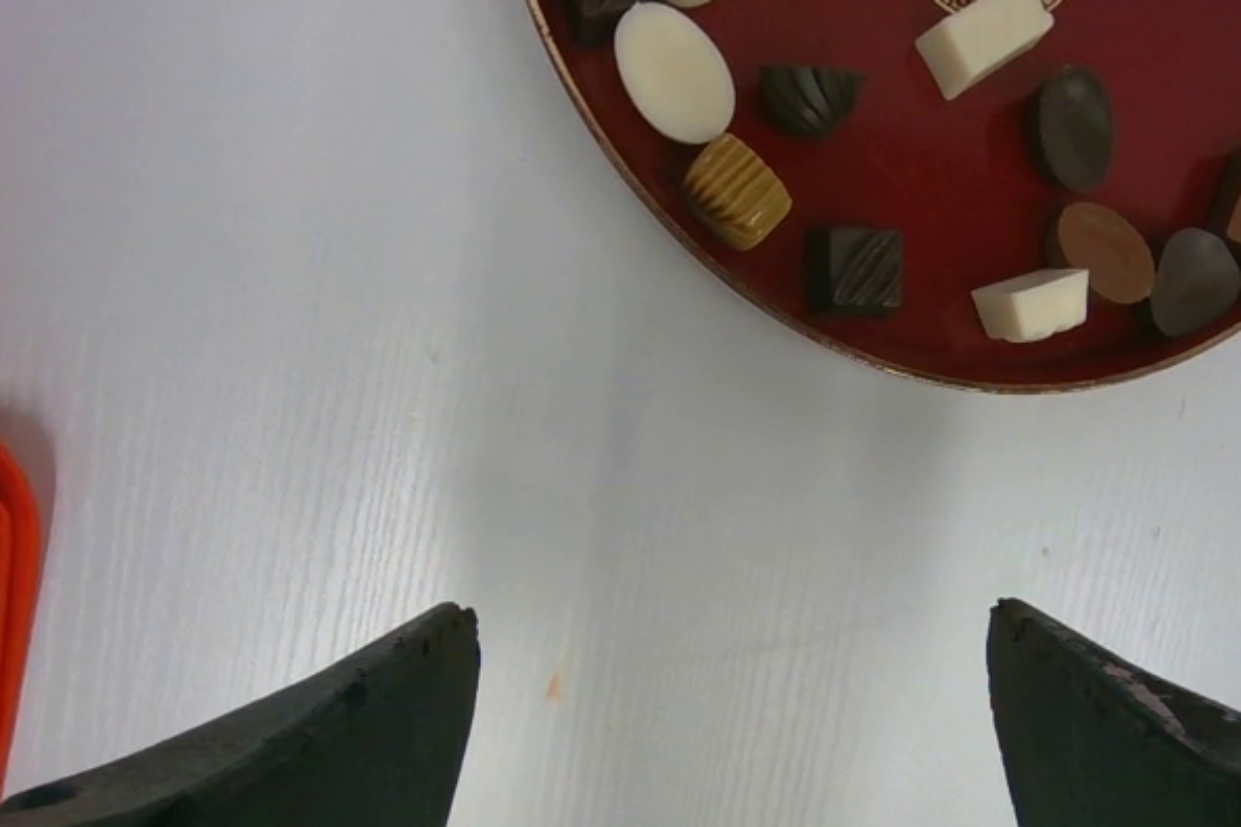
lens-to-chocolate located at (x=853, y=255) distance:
10.3 inches
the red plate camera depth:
11.9 inches
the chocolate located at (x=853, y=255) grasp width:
1.1 inches
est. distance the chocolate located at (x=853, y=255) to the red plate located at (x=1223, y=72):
6.1 inches
